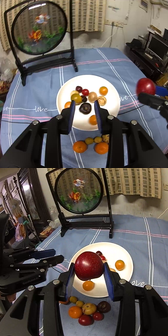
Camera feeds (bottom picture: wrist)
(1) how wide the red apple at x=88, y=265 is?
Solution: 0.036 metres
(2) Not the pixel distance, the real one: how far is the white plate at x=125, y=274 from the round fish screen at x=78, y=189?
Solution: 0.466 metres
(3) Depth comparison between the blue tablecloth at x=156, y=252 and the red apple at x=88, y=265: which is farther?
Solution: the blue tablecloth
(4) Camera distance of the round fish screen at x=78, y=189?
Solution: 0.424 metres
